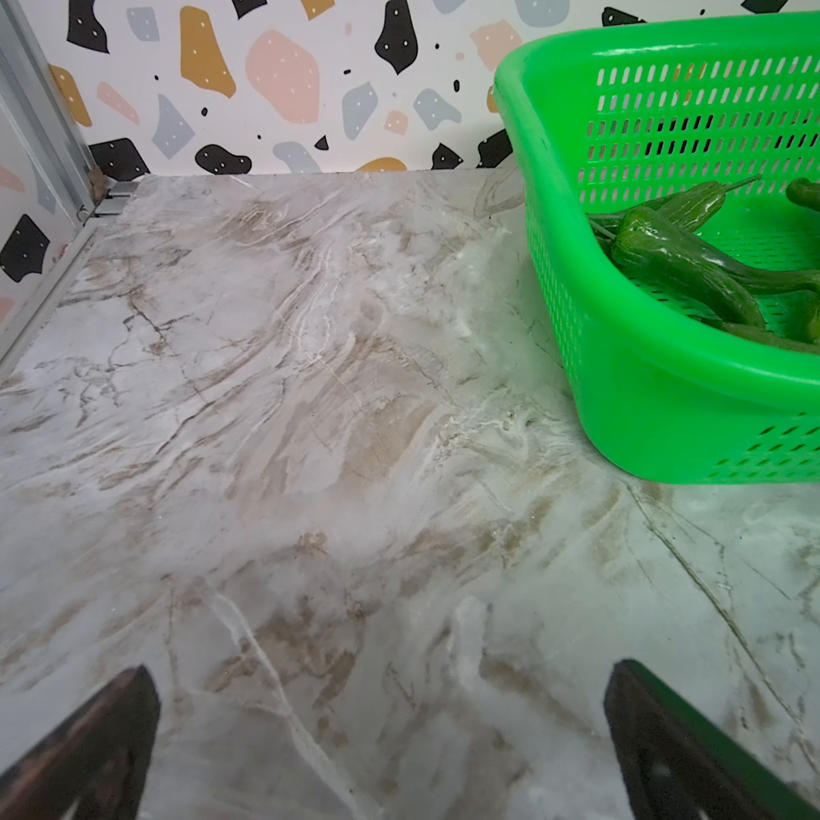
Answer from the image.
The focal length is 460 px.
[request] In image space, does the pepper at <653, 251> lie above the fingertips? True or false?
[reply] true
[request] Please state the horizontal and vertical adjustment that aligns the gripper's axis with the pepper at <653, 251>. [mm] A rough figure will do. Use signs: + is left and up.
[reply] -144, 54
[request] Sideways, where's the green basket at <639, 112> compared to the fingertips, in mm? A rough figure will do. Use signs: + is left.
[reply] -151
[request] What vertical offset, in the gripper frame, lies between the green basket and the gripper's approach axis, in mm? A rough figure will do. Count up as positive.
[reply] 119
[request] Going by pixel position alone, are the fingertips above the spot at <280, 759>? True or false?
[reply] true
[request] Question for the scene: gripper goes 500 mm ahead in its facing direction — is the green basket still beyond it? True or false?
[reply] false
